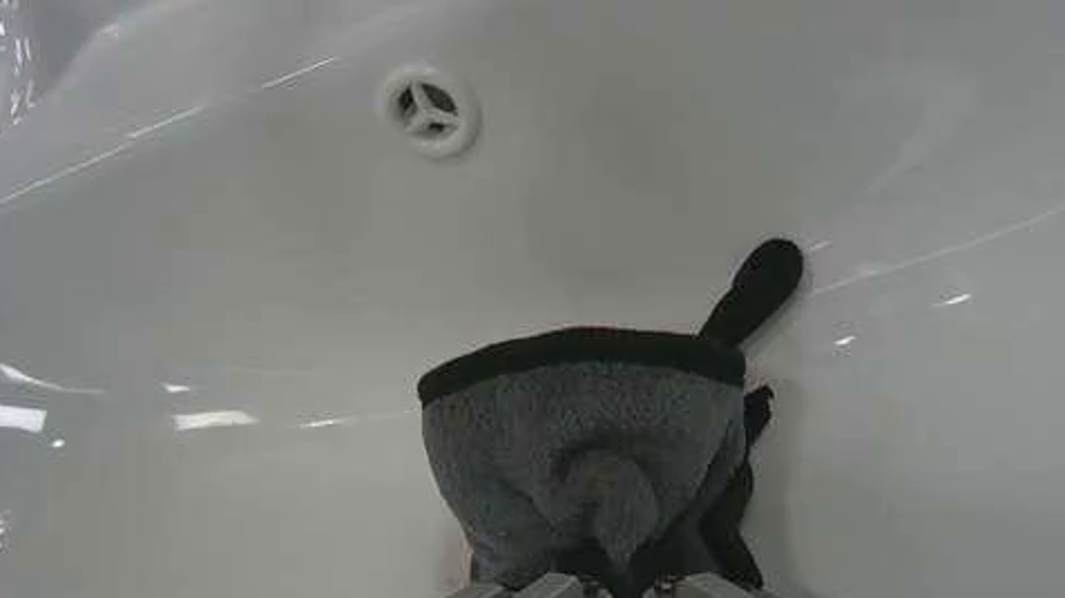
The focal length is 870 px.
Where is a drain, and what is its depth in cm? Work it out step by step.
Position in the image: (427, 101)
Edge pixels: (391, 74), (470, 142)
Span in the image = sqrt((470 - 391)^2 + (142 - 74)^2) = 104 px
Physical span ≈ 2.9 cm
Distance = focal length * physical span / span in the image = 870 * 2.9 / 104 = 24.3 cm
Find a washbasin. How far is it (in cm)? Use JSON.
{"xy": [228, 239], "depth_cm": 29.3}
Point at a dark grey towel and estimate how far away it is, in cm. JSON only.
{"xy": [586, 447], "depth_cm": 17.8}
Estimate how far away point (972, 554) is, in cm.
21.1
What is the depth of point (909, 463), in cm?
22.8
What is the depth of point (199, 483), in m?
0.327
